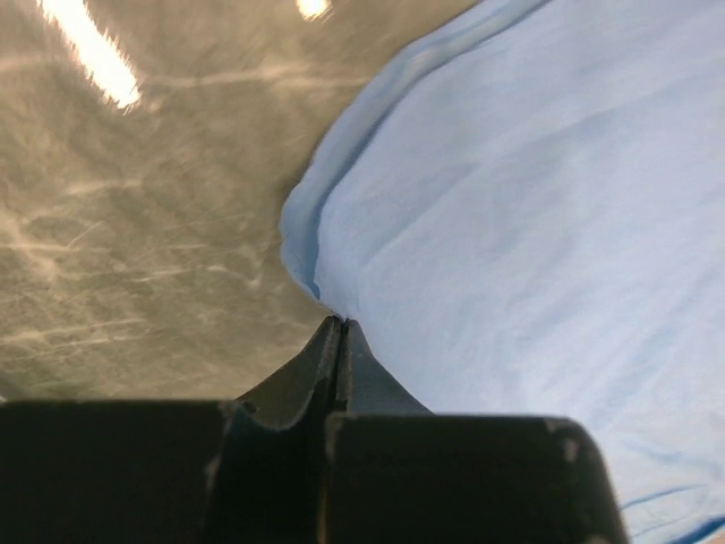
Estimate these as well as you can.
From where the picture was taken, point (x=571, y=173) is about 220 mm away.
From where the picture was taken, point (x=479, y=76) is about 185 mm away.
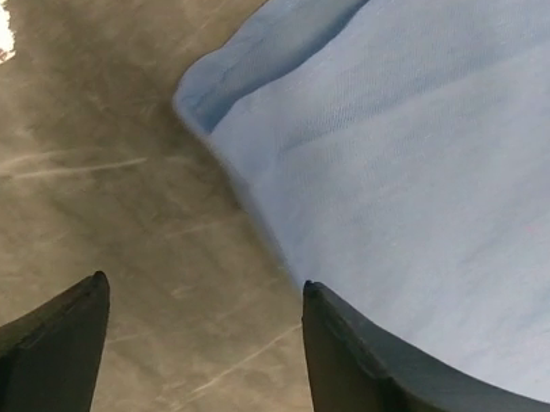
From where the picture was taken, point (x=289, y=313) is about 189 mm away.
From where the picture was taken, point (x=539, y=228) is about 197 mm away.
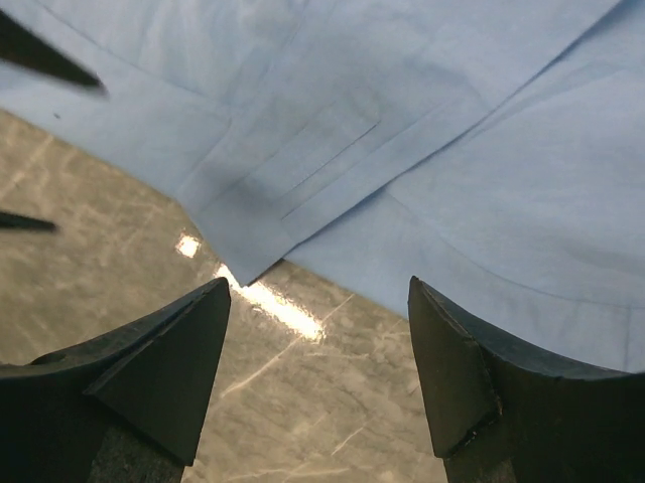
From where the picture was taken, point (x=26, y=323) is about 355 mm away.
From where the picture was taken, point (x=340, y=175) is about 285 mm away.
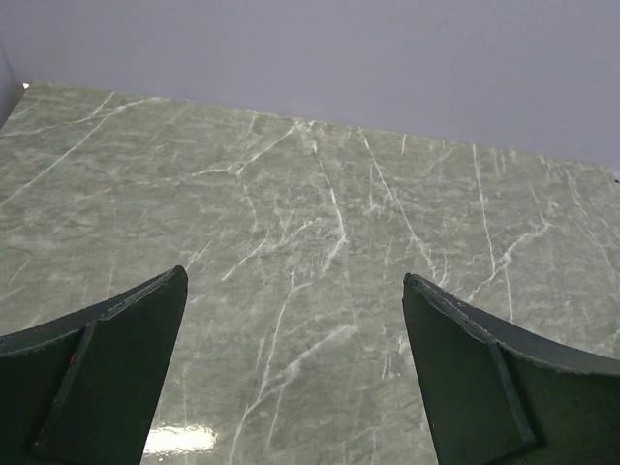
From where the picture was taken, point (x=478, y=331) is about 88 mm away.
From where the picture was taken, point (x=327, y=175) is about 596 mm away.
